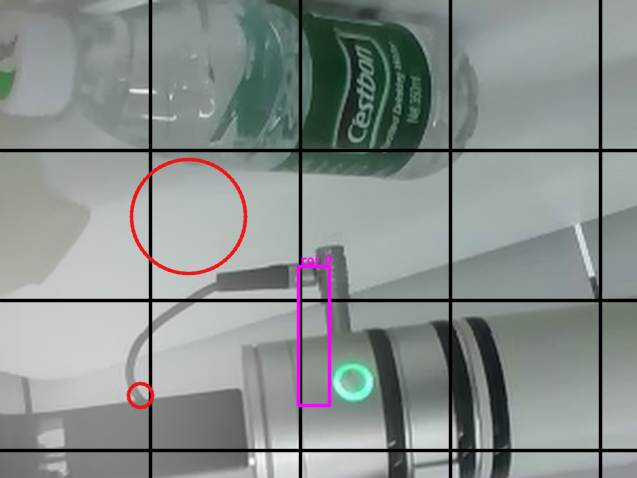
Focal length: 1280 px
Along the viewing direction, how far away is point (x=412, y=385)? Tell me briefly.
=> In camera coordinates, point (x=412, y=385) has a depth of 16.2 inches.
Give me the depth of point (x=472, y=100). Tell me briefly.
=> Relative to the camera, point (x=472, y=100) sits at a depth of 19.5 inches.
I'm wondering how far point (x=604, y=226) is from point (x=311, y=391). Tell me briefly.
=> distance from point (x=311, y=391) to point (x=604, y=226) is roughly 18.8 inches
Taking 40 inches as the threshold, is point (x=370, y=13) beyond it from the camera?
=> Nope.
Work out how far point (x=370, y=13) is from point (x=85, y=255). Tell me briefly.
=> Between point (x=370, y=13) and point (x=85, y=255), the distance is 10.4 inches.
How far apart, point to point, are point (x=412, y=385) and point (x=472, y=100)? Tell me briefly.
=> Point (x=412, y=385) and point (x=472, y=100) are 5.3 inches apart.
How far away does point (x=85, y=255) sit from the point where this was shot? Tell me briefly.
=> The depth of point (x=85, y=255) is 27.4 inches.
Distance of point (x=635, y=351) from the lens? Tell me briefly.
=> The range from the camera to point (x=635, y=351) is 16.6 inches.
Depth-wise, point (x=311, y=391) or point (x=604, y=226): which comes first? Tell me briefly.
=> Of the two, point (x=311, y=391) and point (x=604, y=226), the one nearest the camera is point (x=311, y=391).
